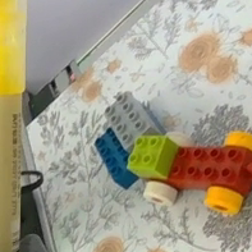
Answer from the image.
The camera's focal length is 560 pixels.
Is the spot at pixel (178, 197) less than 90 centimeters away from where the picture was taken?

yes

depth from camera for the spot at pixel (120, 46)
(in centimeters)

67.4 centimeters

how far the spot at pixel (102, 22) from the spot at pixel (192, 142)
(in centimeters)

32.0 centimeters

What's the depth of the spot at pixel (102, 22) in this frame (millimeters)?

786 millimeters

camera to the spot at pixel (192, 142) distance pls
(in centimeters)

52.2 centimeters

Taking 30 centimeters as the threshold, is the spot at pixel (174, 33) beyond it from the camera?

yes

